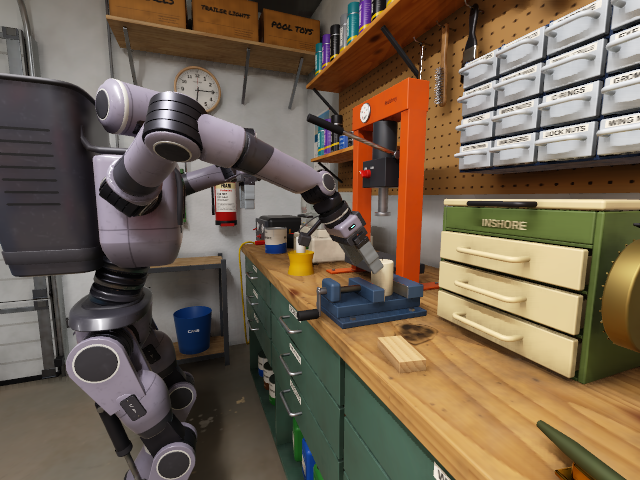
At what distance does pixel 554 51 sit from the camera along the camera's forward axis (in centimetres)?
65.8

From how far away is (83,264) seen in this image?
79.7 cm

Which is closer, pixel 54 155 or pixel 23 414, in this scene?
pixel 54 155

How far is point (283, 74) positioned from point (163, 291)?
1.82 meters

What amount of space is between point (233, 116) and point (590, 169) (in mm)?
2137

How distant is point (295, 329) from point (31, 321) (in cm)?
200.4

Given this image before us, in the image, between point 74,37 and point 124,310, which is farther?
point 74,37

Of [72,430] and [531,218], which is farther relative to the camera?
[72,430]

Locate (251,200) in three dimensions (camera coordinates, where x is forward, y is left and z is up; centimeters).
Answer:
(98.3, 20.9, 12.1)

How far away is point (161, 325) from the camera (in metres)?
2.31

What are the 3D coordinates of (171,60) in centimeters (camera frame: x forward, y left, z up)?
(213.6, 98.6, 119.1)

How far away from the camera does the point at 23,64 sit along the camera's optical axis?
1.82 metres

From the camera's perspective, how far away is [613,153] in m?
0.57

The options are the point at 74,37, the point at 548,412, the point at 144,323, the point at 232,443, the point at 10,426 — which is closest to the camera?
the point at 548,412

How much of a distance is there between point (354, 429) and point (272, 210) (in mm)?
2028

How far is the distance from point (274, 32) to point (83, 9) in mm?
1142

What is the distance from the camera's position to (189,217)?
229.4cm

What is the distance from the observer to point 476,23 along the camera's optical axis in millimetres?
976

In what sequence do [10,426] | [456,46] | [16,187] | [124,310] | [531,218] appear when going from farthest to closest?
1. [10,426]
2. [456,46]
3. [124,310]
4. [16,187]
5. [531,218]

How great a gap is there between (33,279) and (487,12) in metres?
2.63

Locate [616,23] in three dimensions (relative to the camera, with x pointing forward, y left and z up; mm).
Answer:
(562, -517, 378)

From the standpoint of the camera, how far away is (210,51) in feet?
6.80

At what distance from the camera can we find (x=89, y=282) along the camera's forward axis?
2118 mm
